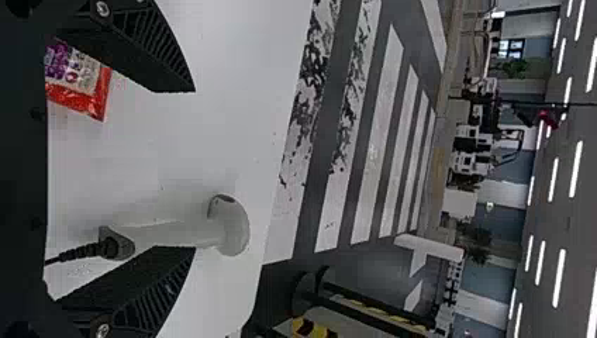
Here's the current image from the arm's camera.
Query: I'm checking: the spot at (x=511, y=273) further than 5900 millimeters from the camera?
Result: yes
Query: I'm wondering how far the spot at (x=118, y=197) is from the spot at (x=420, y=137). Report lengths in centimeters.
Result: 512.4 centimeters
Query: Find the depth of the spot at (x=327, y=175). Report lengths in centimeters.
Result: 235.4 centimeters
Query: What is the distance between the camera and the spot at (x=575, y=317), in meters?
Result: 5.225 meters
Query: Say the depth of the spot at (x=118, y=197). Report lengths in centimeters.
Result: 30.0 centimeters
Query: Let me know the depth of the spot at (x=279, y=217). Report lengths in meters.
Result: 1.881 meters
